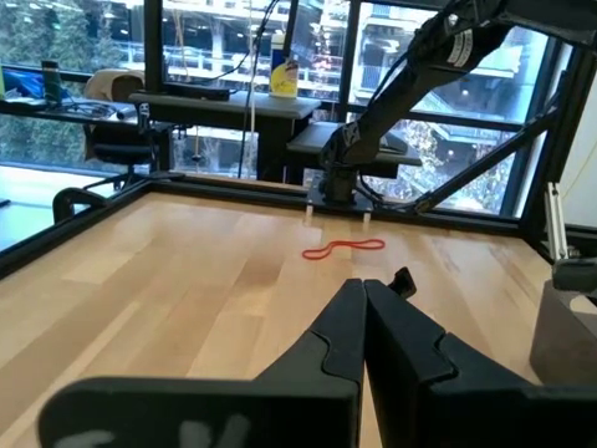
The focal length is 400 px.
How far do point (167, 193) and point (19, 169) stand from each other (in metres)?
3.755

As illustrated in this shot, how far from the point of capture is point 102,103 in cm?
224.8

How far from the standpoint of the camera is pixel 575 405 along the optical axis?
0.033 meters

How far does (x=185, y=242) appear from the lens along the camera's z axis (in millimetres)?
582

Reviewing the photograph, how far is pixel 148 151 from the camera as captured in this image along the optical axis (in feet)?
7.825

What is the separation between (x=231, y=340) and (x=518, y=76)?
3.053 metres

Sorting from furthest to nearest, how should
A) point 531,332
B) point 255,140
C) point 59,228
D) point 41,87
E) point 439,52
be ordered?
point 41,87 → point 255,140 → point 59,228 → point 439,52 → point 531,332

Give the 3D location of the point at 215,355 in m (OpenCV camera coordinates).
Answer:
(-0.074, 0.118, 0.361)

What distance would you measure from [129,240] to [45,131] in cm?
359.0

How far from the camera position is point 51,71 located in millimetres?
2132

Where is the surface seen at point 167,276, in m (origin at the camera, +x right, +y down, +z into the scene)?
(-0.156, 0.063, 0.484)

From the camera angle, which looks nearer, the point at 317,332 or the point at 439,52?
the point at 317,332

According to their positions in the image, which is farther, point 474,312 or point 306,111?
point 306,111

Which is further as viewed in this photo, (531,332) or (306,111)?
(306,111)

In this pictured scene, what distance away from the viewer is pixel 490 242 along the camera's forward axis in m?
0.705

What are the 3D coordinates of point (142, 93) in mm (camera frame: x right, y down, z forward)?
(-420, -350, 1101)

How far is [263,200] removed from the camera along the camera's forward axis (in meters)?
0.774

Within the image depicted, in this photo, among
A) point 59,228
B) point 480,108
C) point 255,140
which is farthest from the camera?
point 480,108

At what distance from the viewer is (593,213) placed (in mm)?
963

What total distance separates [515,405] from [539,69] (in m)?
3.310

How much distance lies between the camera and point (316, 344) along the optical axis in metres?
0.069

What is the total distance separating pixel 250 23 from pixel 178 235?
9.511 ft

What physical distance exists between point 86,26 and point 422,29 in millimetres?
3444
